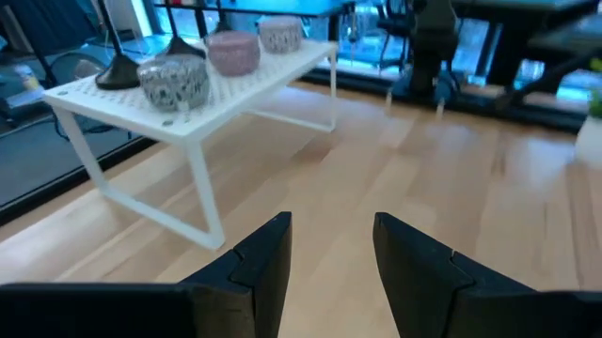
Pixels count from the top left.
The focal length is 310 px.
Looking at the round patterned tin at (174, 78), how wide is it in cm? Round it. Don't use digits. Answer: six centimetres
